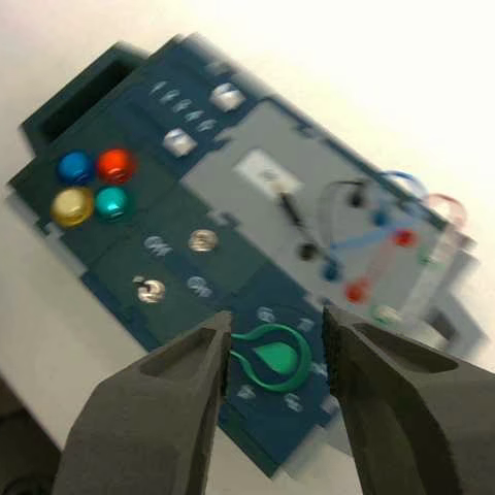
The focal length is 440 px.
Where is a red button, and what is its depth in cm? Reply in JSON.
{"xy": [118, 164], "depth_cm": 34.8}
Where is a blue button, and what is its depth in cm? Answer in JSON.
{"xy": [74, 164], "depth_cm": 35.1}
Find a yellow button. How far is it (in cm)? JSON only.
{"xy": [74, 200], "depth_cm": 34.1}
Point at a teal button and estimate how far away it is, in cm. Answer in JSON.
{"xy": [111, 200], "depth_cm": 33.8}
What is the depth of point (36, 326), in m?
0.410
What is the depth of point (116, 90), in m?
0.379
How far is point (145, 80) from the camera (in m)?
0.380
